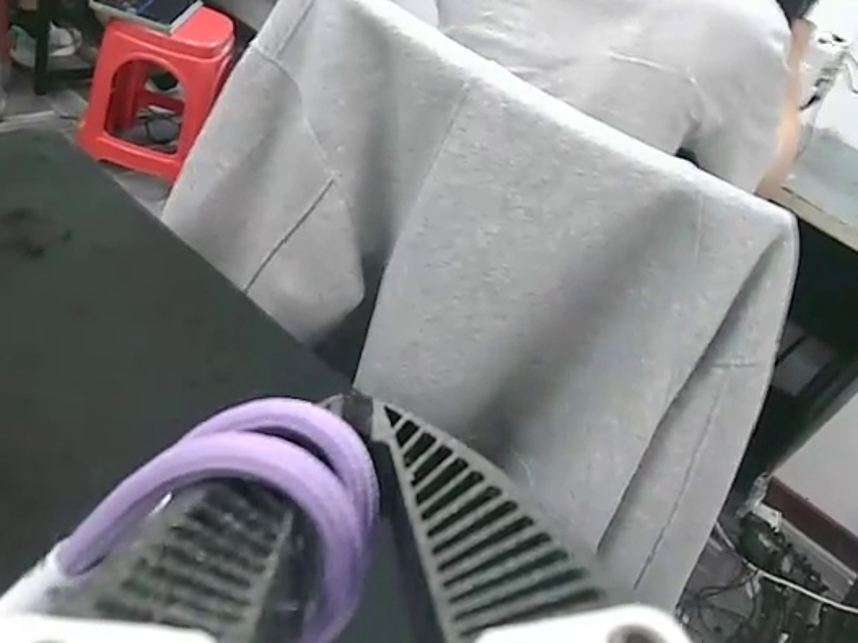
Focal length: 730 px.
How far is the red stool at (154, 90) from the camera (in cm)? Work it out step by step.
Physical span ≈ 32.3 cm
Opposite edges: (132, 169), (171, 34)
Span in pixels = √((171 − 132)² + (169 − 34)²) = 141 px
Depth = focal length × physical span ÷ span in pixels = 730 × 32.3 ÷ 141 = 167.2 cm
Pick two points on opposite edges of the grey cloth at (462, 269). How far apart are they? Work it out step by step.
Physical span ≈ 55.5 cm
Opposite edges: (204, 129), (751, 426)
Span in pixels = √((751 − 204)² + (426 − 129)²) = 622 px
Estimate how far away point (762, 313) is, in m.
0.57
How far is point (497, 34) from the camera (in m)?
0.77
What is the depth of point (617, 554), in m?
0.62
